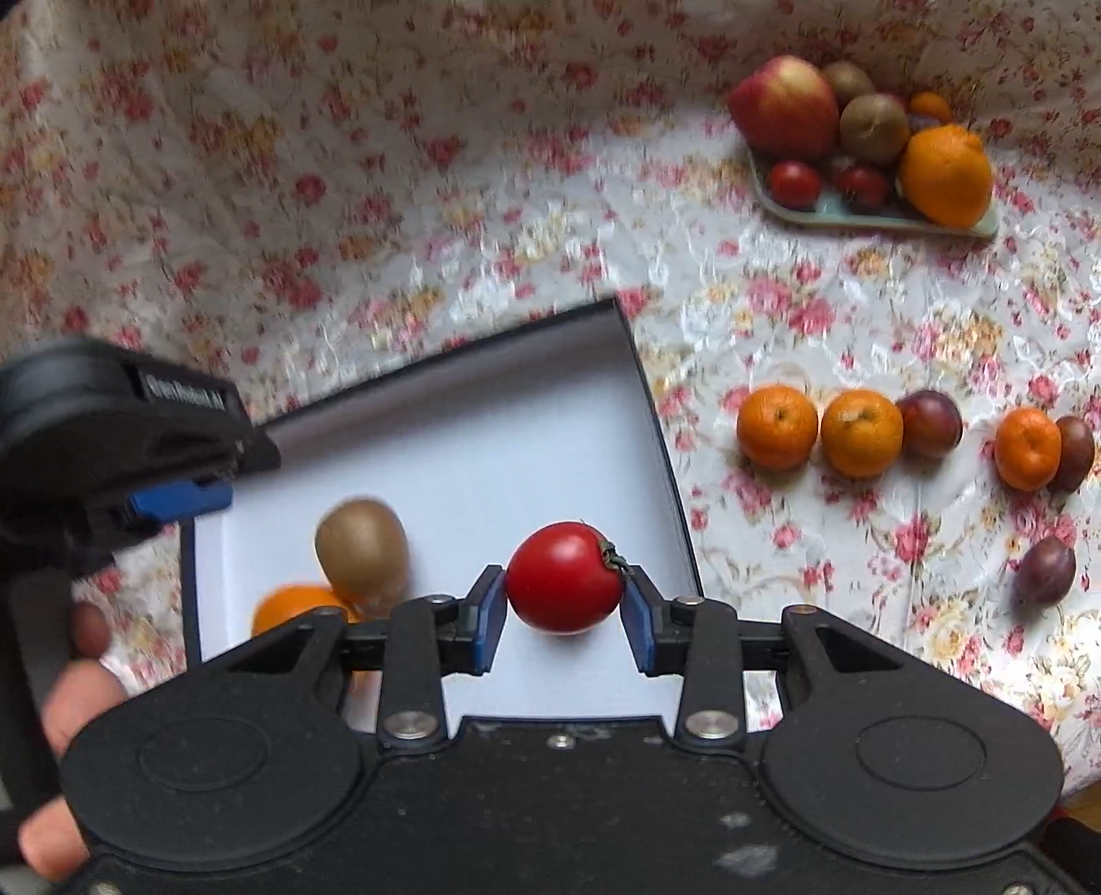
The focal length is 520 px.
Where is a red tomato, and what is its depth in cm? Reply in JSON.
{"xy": [565, 577], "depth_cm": 12.4}
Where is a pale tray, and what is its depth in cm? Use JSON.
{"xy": [868, 217], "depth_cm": 25.9}
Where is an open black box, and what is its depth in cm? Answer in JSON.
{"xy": [482, 441], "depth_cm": 27.7}
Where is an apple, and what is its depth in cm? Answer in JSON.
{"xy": [785, 107], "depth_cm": 23.7}
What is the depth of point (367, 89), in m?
0.286
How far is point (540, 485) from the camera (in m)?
0.261
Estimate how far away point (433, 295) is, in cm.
33.2
